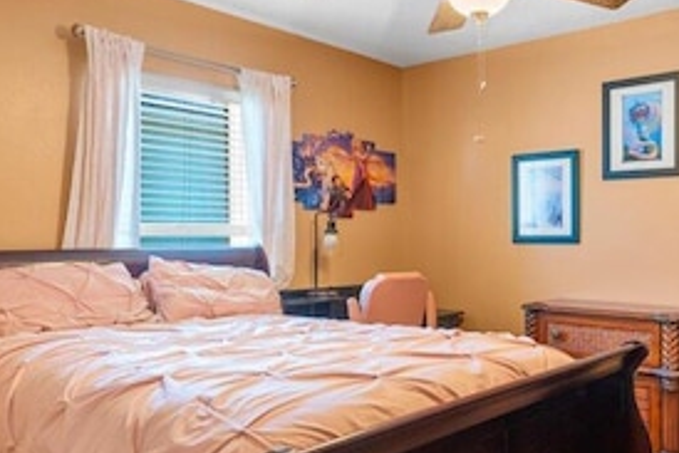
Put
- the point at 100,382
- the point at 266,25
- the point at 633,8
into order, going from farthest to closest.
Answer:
the point at 266,25 > the point at 633,8 > the point at 100,382

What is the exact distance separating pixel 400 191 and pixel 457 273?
75cm

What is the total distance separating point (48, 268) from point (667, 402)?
9.51 feet

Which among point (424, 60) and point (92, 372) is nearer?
point (92, 372)

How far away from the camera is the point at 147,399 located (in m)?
1.64

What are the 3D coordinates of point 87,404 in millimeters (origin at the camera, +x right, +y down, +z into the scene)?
(-619, 452, 1763)

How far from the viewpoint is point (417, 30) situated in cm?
403

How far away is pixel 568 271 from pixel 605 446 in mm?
1907

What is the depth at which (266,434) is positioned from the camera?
4.46 feet

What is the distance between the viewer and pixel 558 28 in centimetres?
382

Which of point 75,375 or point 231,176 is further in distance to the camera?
point 231,176

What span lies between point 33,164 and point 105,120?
37 centimetres

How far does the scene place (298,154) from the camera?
4.23 meters

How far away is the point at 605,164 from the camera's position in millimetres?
3674

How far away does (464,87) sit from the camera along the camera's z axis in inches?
177

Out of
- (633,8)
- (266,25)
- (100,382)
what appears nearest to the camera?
(100,382)

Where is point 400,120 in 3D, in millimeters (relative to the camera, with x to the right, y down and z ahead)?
(482, -794, 4890)

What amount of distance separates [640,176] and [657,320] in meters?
0.92

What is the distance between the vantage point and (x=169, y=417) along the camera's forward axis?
4.94 ft

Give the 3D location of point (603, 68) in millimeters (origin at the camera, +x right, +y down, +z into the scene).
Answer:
(1575, -940, 3713)

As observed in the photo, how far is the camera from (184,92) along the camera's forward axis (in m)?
3.74

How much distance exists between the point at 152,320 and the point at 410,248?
2238 millimetres
